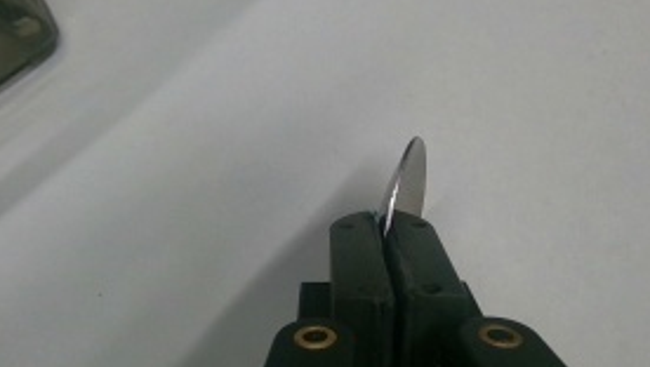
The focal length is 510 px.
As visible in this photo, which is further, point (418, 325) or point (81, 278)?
point (81, 278)

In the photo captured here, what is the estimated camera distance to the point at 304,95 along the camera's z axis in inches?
6.12

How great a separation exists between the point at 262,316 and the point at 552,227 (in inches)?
3.27

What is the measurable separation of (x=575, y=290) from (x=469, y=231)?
0.031m

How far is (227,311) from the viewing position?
12.2 centimetres

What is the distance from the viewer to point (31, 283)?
12.1cm

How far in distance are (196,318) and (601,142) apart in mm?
129

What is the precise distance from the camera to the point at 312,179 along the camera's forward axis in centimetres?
14.2

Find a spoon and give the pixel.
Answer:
[408,182]

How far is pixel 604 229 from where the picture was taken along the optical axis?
0.466 ft

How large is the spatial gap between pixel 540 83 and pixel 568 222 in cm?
4.9

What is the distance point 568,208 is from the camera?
145 mm

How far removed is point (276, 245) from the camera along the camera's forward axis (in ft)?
0.431

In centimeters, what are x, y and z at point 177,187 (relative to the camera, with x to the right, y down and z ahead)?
(-3.9, 0.1, 13.7)

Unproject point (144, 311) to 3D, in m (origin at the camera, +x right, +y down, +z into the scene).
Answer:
(-0.043, 0.031, 0.120)

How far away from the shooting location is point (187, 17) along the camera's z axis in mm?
166

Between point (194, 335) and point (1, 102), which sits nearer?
point (194, 335)

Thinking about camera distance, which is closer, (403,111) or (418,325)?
(418,325)
